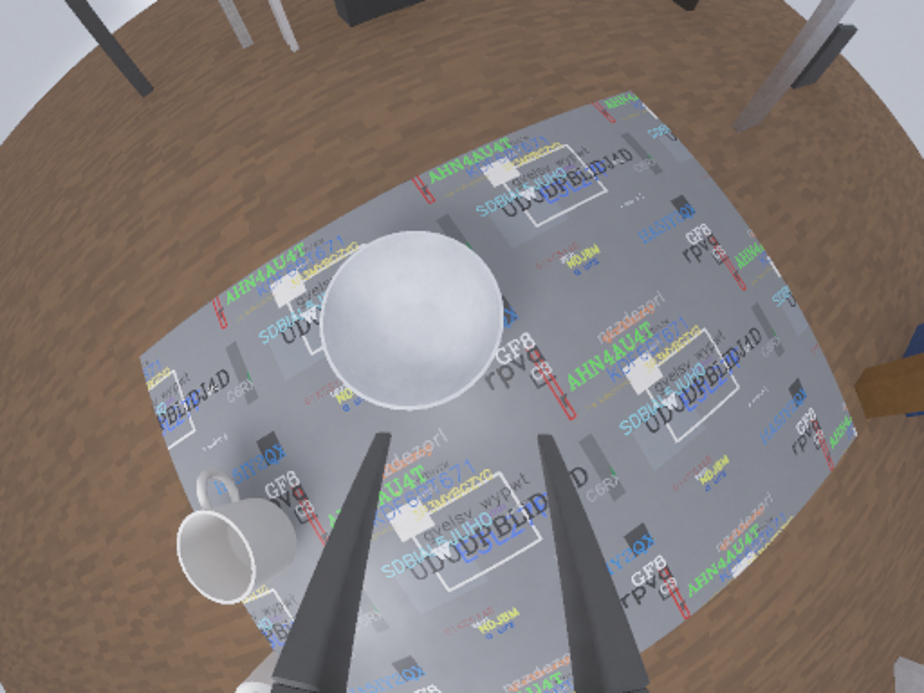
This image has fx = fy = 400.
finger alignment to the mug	245 mm left, then 221 mm down
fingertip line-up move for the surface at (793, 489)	390 mm right, then 194 mm down
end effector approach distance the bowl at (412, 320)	224 mm
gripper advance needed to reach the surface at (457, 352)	201 mm
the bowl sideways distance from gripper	52 mm left
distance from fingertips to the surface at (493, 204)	316 mm
